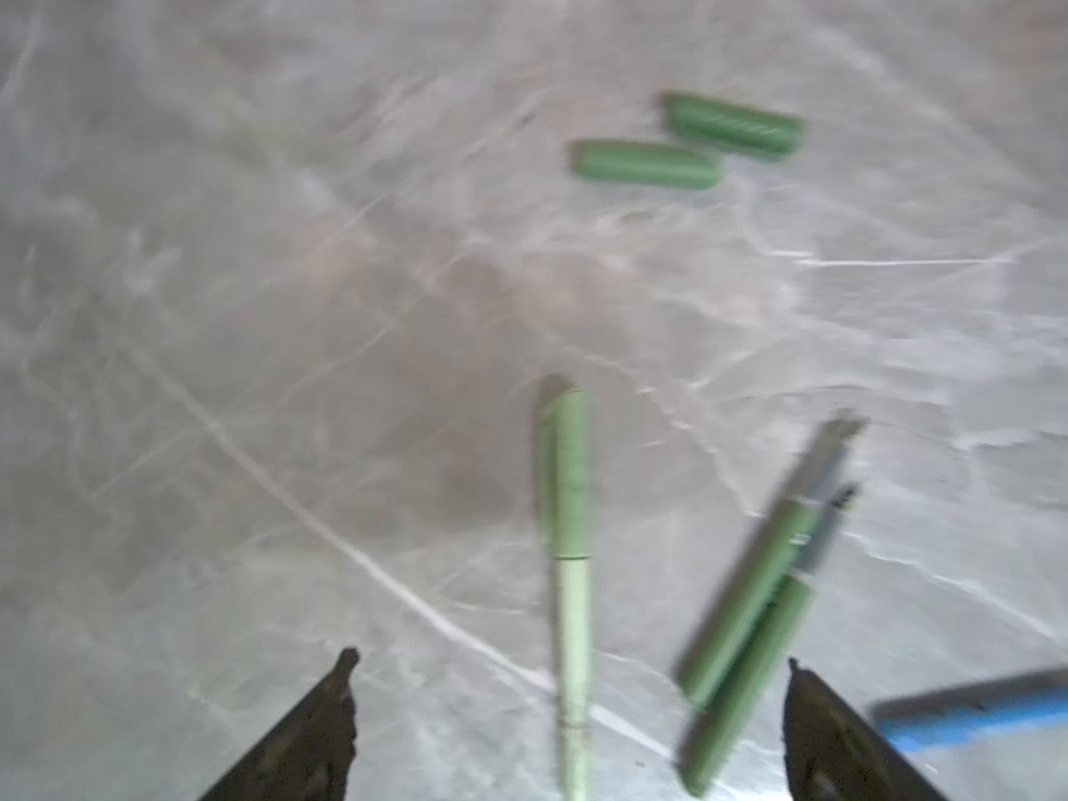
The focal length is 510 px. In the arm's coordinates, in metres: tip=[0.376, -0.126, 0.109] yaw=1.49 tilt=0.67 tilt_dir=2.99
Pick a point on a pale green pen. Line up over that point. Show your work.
Pale green pen: pixel (574, 651)
Spot straight below the gripper: (548, 618)
Error right in the image ≈ 0.009 m
Error up in the image ≈ -0.009 m
Image right, in the arm's axes = (cos(yaw), sin(yaw)) = (cos(1.49), sin(1.49)) = (0.081, 0.997)
Image up, in the arm's axes = (-sin(yaw), cos(yaw)) = (-0.997, 0.081)
Move = error right * image right + error up * image up = 0.009 * (0.081, 0.997) + (-0.009) * (-0.997, 0.081) = (0.010, 0.008) m
Target = tip + move = (0.376, -0.126) + (0.010, 0.008) = (0.386, -0.118) m
Distance to move = sqrt(0.010^2 + 0.008^2) = 0.013 m
Already lined up (within 0.02 m)? 0.013 < 0.02, so yes
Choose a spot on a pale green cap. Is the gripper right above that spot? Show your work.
Pale green cap: pixel (566, 470)
Spot straight below the gripper: (548, 618)
Error right in the image ≈ 0.006 m
Error up in the image ≈ 0.051 m
Image right, in the arm's axes = (cos(yaw), sin(yaw)) = (cos(1.49), sin(1.49)) = (0.081, 0.997)
Image up, in the arm's axes = (-sin(yaw), cos(yaw)) = (-0.997, 0.081)
Move = error right * image right + error up * image up = 0.006 * (0.081, 0.997) + 0.051 * (-0.997, 0.081) = (-0.050, 0.010) m
Target = tip + move = (0.376, -0.126) + (-0.050, 0.010) = (0.326, -0.116) m
Distance to move = sqrt((-0.050)^2 + 0.010^2) = 0.051 m
Lined up (within 0.02 m)? 0.051 >= 0.02, so no
